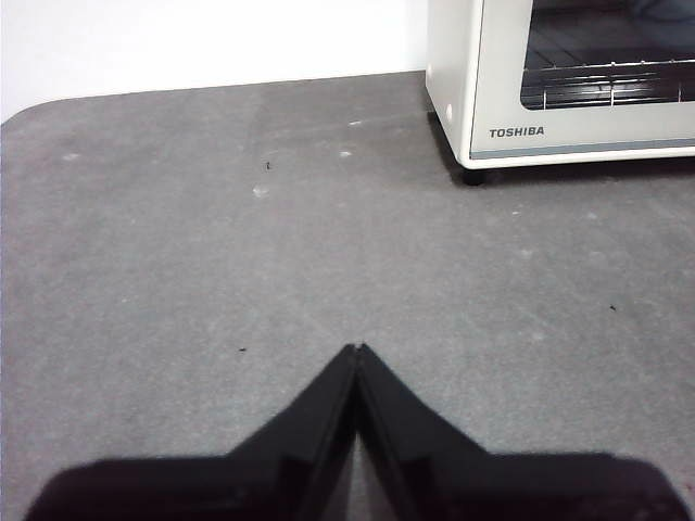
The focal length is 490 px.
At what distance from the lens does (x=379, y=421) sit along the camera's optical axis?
0.089m

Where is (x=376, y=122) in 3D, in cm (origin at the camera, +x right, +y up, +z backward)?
(2.2, 15.0, -53.0)

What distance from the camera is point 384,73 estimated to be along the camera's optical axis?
0.668 metres

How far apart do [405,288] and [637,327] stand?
0.426 ft

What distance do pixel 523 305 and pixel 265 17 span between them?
20.15 inches

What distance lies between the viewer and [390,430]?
3.38 inches

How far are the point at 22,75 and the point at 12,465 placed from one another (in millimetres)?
592

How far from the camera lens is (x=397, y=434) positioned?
8.4 centimetres

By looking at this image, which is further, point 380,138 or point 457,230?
point 380,138

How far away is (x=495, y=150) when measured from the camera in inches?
14.89

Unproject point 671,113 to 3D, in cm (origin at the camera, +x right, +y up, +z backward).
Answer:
(23.3, 10.9, -36.6)

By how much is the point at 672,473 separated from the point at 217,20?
64.1 cm

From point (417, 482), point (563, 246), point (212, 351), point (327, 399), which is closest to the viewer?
point (417, 482)

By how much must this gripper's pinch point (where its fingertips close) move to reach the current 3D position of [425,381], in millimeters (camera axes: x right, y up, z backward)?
(34, -31, -125)

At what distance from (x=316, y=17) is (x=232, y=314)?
1.547 feet

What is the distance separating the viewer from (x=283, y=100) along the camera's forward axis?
1.968 feet

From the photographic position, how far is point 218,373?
259 millimetres

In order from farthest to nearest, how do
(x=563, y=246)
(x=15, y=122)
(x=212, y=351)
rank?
1. (x=15, y=122)
2. (x=563, y=246)
3. (x=212, y=351)

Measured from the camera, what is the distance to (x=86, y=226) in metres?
0.384

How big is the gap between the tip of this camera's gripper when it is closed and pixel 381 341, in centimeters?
15.0

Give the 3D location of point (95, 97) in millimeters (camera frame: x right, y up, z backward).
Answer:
(-340, 215, -648)

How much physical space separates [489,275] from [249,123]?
1.140ft

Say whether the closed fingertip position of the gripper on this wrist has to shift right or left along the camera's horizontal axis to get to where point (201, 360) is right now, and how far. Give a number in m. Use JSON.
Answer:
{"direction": "left", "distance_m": 0.084}

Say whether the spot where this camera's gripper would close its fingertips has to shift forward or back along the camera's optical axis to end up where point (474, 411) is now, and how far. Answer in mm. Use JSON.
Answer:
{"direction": "forward", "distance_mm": 109}

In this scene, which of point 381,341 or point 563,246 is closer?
point 381,341

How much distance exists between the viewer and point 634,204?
1.224 ft

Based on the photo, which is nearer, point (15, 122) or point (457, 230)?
point (457, 230)
